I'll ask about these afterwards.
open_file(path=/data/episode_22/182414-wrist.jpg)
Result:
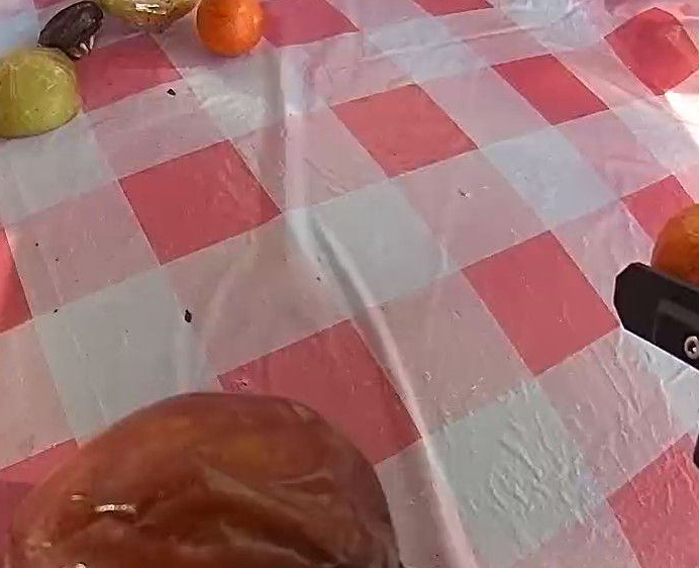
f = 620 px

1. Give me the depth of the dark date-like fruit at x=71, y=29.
Approx. 303 millimetres.
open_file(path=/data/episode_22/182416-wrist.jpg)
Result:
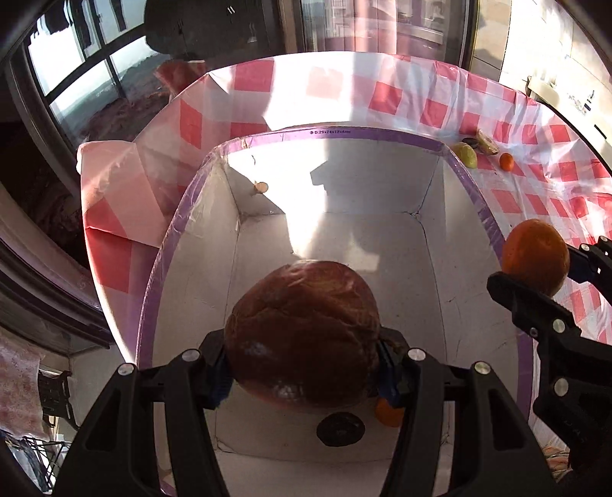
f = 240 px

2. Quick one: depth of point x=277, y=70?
Approx. 281 millimetres.
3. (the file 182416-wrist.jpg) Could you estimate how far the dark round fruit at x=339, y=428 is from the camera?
Approx. 157 millimetres.
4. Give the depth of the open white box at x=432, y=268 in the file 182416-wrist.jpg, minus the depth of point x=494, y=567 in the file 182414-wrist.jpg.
53 millimetres.
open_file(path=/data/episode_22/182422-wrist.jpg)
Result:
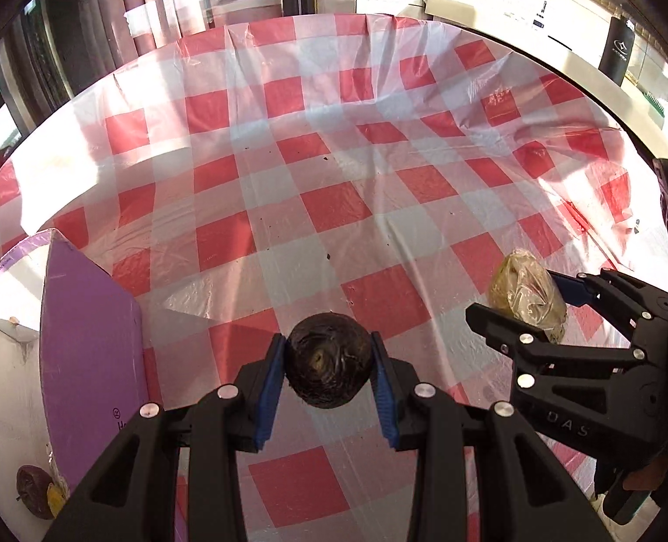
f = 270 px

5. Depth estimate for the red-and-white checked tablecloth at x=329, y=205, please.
Approx. 264 millimetres.
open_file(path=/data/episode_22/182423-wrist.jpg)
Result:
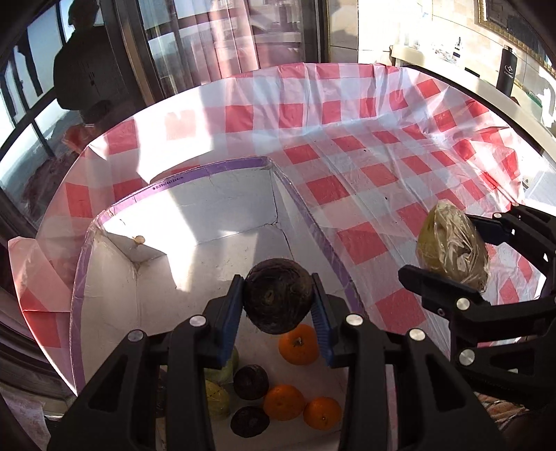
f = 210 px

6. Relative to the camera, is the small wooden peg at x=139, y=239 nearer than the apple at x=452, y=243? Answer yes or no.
No.
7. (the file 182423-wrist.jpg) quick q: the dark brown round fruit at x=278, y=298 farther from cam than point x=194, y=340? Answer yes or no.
Yes.
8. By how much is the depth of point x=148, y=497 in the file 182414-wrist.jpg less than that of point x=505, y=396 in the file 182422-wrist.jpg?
104 millimetres.
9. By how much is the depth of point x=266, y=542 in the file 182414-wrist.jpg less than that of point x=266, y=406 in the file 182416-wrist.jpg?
127 millimetres.
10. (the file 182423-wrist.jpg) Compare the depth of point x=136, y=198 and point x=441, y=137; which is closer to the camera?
Point x=136, y=198.
